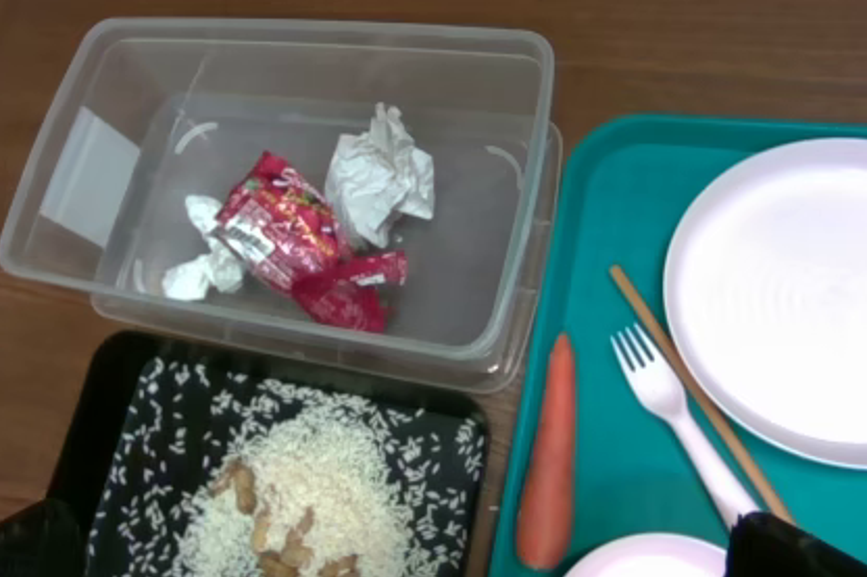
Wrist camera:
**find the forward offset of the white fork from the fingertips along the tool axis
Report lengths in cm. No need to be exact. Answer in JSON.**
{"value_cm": 25}

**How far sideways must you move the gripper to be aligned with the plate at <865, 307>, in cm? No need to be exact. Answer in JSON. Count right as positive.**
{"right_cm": 25}

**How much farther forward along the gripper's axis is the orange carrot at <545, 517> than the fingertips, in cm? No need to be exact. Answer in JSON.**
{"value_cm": 20}

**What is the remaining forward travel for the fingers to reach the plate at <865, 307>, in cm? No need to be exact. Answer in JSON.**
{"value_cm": 26}

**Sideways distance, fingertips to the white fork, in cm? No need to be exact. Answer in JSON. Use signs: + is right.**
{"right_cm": 14}

